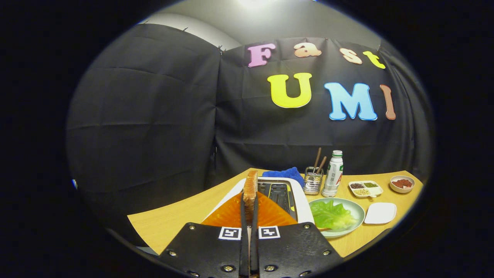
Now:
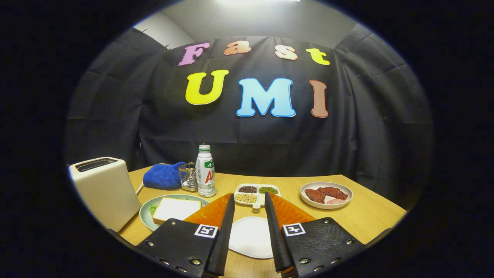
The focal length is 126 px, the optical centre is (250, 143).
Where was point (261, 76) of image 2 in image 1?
[341, 80]
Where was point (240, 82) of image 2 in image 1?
[325, 85]
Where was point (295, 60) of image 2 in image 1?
[361, 64]
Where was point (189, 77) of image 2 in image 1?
[269, 79]
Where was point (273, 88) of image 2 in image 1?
[356, 92]
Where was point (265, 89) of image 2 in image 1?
[350, 94]
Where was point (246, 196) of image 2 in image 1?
[362, 191]
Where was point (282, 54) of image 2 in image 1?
[349, 58]
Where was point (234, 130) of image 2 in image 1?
[328, 133]
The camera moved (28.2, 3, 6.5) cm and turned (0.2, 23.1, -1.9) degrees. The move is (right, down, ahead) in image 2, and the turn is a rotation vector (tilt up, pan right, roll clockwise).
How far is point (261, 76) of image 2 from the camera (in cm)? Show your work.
Same point in image 1: (341, 80)
Lens distortion: too large to triangulate
Depth ≈ 69.4 cm
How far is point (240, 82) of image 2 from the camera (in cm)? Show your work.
Same point in image 1: (325, 85)
Lens distortion: too large to triangulate
Depth ≈ 70.5 cm
